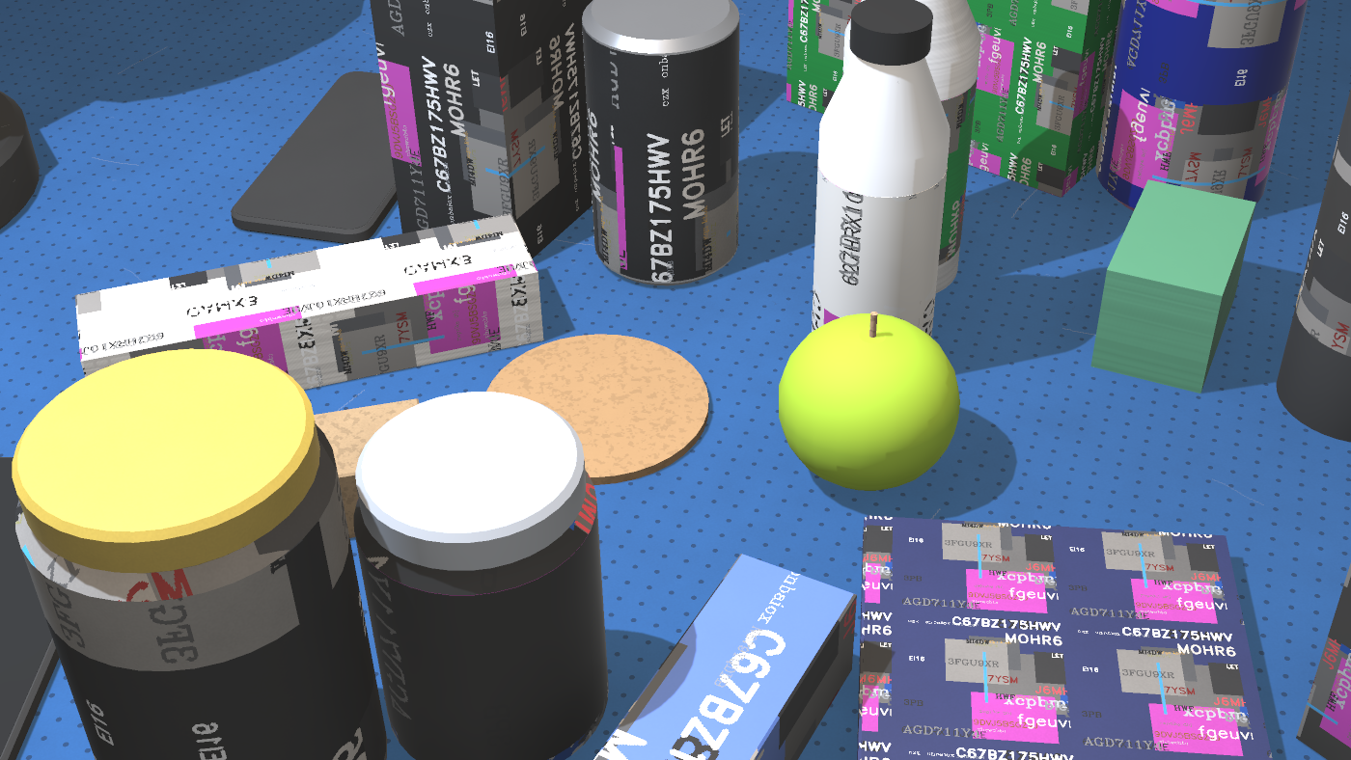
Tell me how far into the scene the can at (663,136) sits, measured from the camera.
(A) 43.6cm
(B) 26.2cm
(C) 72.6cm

C

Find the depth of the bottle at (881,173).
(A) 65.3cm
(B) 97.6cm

A

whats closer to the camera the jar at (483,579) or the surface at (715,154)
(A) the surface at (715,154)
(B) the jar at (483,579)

B

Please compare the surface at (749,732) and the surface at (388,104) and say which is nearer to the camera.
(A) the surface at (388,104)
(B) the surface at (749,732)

B

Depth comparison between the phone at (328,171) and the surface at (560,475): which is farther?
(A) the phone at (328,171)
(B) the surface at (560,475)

A

